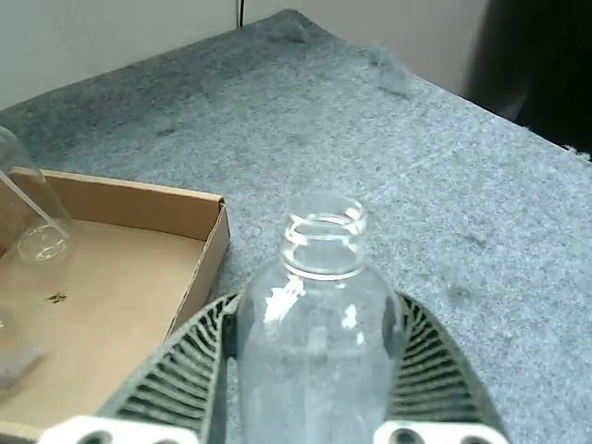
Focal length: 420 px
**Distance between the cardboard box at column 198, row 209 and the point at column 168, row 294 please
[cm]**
About 5.9 cm

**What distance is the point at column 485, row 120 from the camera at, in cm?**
About 41.2 cm

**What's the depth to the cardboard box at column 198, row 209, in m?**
About 0.276 m

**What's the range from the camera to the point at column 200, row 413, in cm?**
About 8.3 cm

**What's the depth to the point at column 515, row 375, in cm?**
About 24.2 cm

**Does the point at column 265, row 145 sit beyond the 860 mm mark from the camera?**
No

